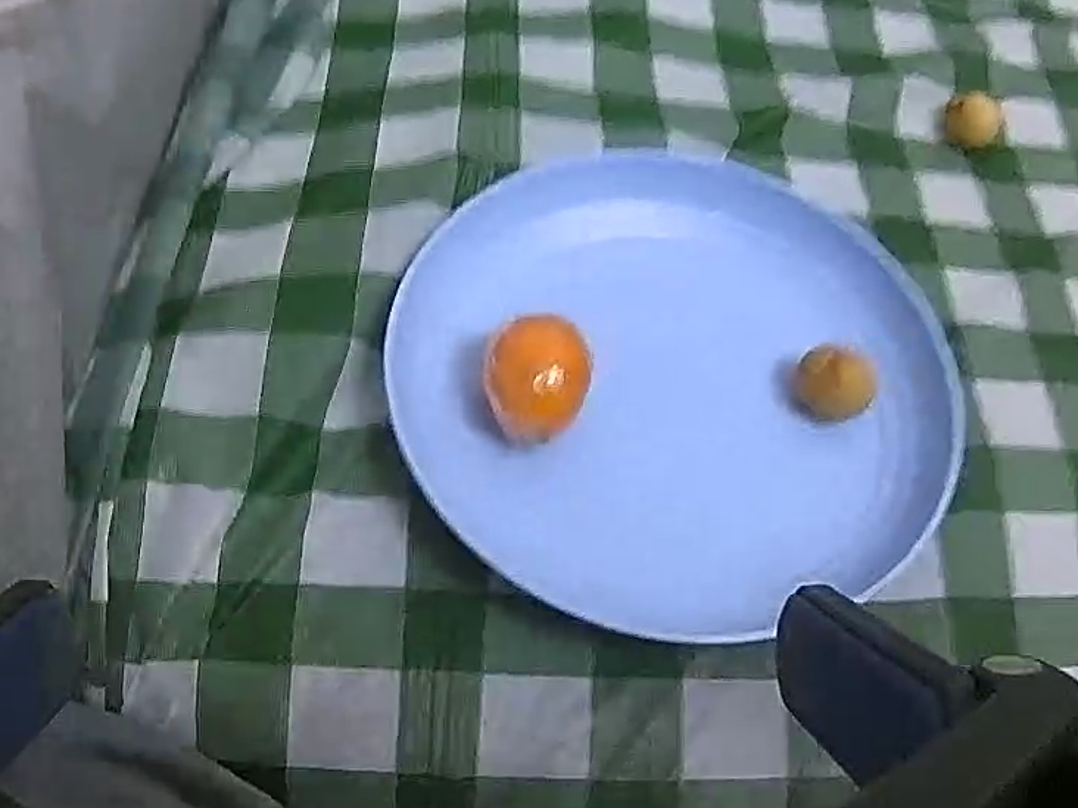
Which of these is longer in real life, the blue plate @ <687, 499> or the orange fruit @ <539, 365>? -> the blue plate
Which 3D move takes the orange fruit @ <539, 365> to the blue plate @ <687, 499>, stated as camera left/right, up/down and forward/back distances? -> 1.9 inches to the right, 1.7 inches down, 0.0 inches forward
